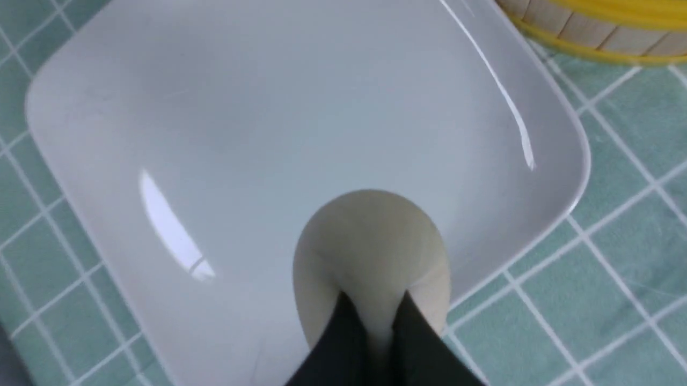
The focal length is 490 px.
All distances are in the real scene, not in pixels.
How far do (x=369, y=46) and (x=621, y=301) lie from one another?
18.2 centimetres

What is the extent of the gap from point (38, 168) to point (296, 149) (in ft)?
0.577

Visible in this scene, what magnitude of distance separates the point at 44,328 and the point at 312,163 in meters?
0.202

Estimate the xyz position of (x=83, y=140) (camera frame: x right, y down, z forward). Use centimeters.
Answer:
(-16.2, -3.7, 29.4)

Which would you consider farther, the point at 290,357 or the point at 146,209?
the point at 146,209

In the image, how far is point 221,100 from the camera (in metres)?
0.284

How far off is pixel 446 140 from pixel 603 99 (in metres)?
0.080

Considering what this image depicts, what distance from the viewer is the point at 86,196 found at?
0.287 metres

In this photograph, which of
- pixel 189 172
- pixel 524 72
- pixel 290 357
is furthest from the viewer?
pixel 189 172

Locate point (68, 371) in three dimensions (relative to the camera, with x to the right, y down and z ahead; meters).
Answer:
(-0.176, 0.105, 0.301)

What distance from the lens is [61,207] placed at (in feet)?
1.011

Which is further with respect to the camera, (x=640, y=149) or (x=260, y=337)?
(x=260, y=337)

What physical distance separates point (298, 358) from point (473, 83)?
0.562 feet

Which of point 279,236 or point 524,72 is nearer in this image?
point 524,72

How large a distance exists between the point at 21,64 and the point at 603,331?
38.5 cm

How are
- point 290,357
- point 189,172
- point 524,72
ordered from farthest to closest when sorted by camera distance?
1. point 189,172
2. point 290,357
3. point 524,72

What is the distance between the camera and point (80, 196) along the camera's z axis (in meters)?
0.287

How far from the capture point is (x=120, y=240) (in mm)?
284

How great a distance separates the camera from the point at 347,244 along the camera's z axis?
0.401 ft

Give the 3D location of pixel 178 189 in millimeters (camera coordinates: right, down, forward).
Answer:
(-104, -7, 288)

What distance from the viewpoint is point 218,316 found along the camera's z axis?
27.5cm

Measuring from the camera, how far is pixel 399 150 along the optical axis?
259 millimetres

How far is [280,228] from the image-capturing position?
10.67 inches
